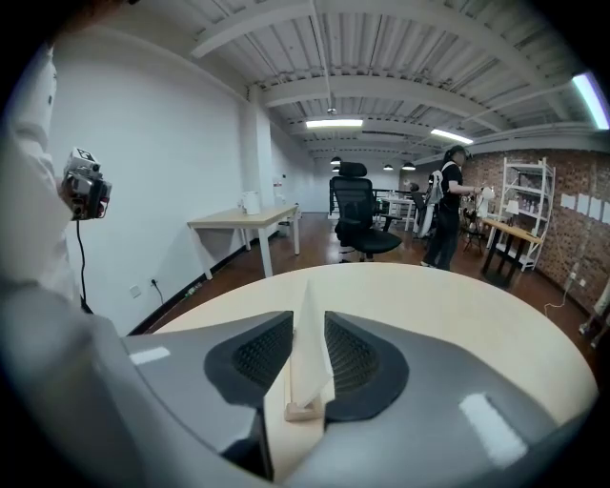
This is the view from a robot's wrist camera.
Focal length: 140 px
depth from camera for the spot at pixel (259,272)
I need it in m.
Approximately 1.75 m.

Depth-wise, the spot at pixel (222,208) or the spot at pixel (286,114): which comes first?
The spot at pixel (222,208) sits closer.

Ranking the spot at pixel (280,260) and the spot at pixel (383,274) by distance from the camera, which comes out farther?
I think the spot at pixel (280,260).

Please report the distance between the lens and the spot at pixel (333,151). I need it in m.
It's roughly 5.26 m from the lens.

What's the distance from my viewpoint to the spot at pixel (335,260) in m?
1.98 m.

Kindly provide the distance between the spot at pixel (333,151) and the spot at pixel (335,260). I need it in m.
Estimated: 5.22 m.

